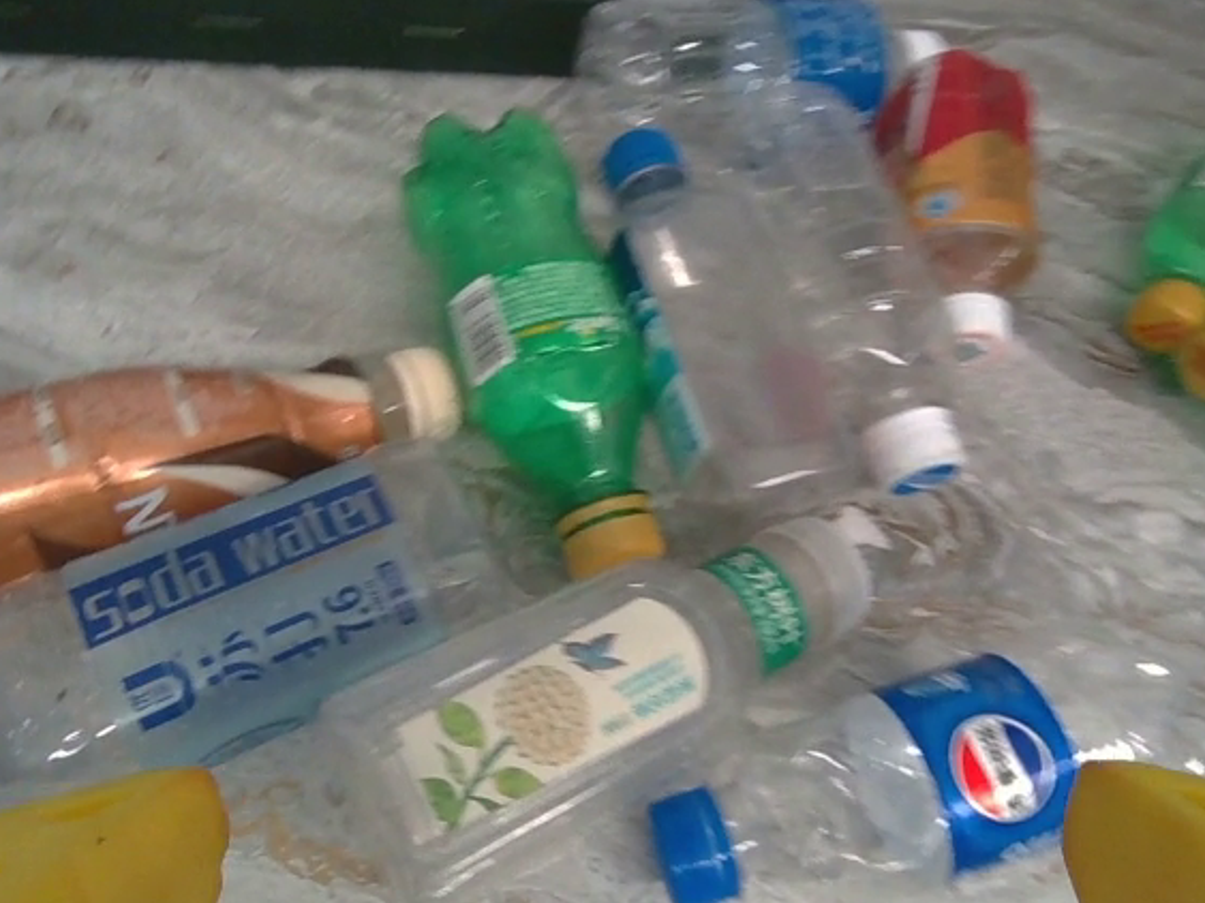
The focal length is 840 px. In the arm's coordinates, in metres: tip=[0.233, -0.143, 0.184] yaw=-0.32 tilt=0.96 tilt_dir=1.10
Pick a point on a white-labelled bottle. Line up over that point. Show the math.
White-labelled bottle: at (576, 722)
Spot straight below the gripper: (515, 897)
Offset right in the image ≈ 0.006 m
Offset up in the image ≈ 0.036 m
Image right, in the arm's axes = (cos(yaw), sin(yaw)) = (cos(-0.32), sin(-0.32)) = (0.949, -0.315)
Image up, in the arm's axes = (-sin(yaw), cos(yaw)) = (0.315, 0.949)
Move = offset right × image right + offset up × image up = 0.006 × (0.949, -0.315) + 0.036 × (0.315, 0.949) = (0.017, 0.032) m
New position = tip + move = (0.233, -0.143) + (0.017, 0.032) = (0.250, -0.111) m
Distance to move = √(0.017² + 0.032²) = 0.036 m
Lined up before the move (within 0.02 m)? 0.036 ≥ 0.02, so no
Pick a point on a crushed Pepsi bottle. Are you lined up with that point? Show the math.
Crushed Pepsi bottle: at (940, 764)
Spot straight below the gripper: (515, 897)
Offset right in the image ≈ 0.103 m
Offset up in the image ≈ 0.030 m
Image right, in the arm's axes = (cos(yaw), sin(yaw)) = (cos(-0.32), sin(-0.32)) = (0.949, -0.315)
Image up, in the arm's axes = (-sin(yaw), cos(yaw)) = (0.315, 0.949)
Move = offset right × image right + offset up × image up = 0.103 × (0.949, -0.315) + 0.030 × (0.315, 0.949) = (0.107, -0.004) m
New position = tip + move = (0.233, -0.143) + (0.107, -0.004) = (0.340, -0.147) m
Distance to move = √(0.107² + (-0.004)²) = 0.107 m
Lined up (within 0.02 m)? 0.107 ≥ 0.02, so no
